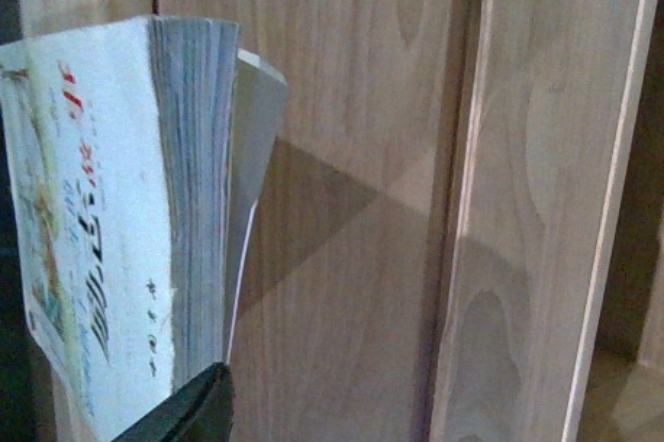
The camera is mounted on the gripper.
the paperback at pixel (105,236) z distance from camera	16.7 centimeters
distance camera to the drawer fronts at pixel (534,190)	35.4 centimeters
the paperback at pixel (105,236) left-right relation to gripper	left
the drawer fronts at pixel (534,190) lateral side	right
